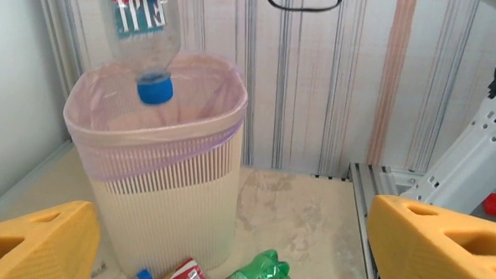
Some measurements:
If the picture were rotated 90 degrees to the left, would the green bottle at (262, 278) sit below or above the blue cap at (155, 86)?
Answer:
above
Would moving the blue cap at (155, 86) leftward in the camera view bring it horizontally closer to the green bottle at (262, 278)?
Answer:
no
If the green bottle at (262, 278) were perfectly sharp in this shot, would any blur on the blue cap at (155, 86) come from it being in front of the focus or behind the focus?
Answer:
in front of the focus
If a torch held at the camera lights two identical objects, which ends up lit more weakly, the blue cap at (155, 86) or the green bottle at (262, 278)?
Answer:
the green bottle
